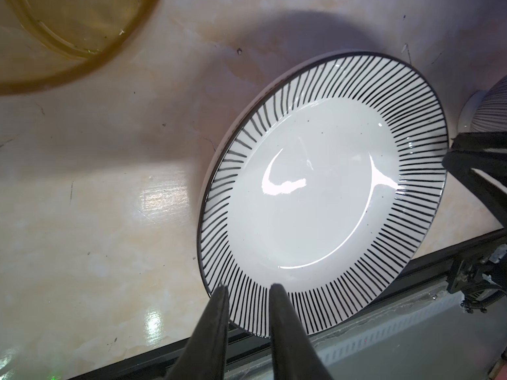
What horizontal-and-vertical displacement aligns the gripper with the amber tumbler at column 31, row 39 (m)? Left 0.106 m; up 0.096 m.
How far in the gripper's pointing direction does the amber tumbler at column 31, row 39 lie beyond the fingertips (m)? 0.066 m.
